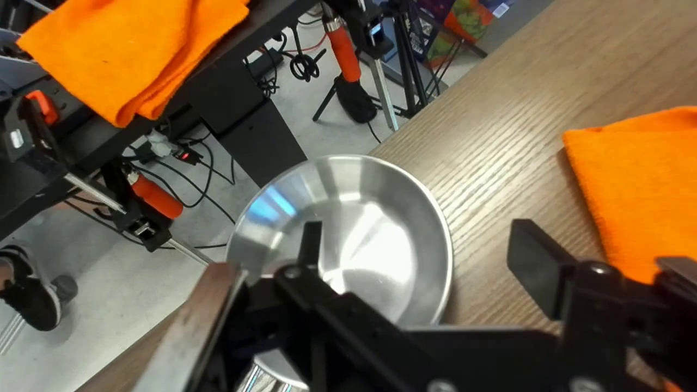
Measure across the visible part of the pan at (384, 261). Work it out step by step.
Real span ≈ 13.5 cm
Edge pixels: (250, 202), (452, 261)
Span in pixels = √((452 - 250)² + (261 - 202)²) = 210 px
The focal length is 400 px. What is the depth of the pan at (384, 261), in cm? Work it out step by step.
Distance from the camera = focal length · real span / span in pixels = 400 · 13.5 / 210 = 25.7 cm
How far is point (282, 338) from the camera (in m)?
0.117
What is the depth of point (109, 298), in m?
1.216
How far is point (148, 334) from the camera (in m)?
0.269
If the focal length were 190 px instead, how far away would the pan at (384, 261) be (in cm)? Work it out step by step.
Distance from the camera = focal length · real span / span in pixels = 190 · 13.5 / 210 = 12.2 cm
